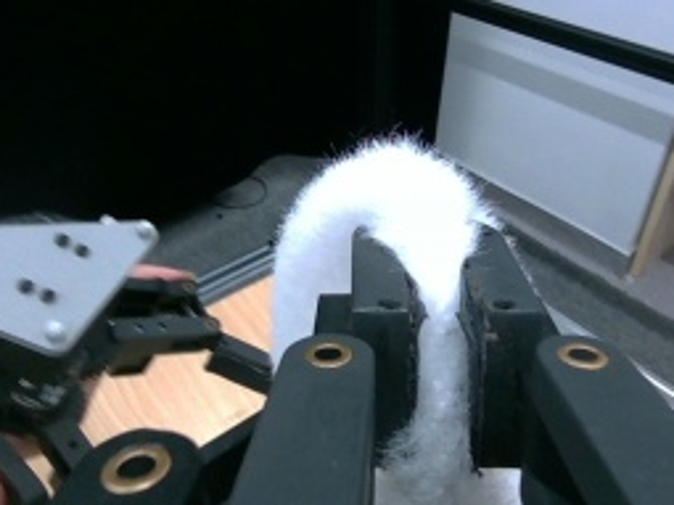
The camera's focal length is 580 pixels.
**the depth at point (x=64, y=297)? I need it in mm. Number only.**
204

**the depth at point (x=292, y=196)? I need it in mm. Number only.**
1879

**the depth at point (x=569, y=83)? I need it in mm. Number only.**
1397

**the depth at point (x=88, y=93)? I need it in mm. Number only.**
1361

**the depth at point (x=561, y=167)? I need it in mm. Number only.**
1526

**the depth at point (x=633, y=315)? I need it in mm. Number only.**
1405

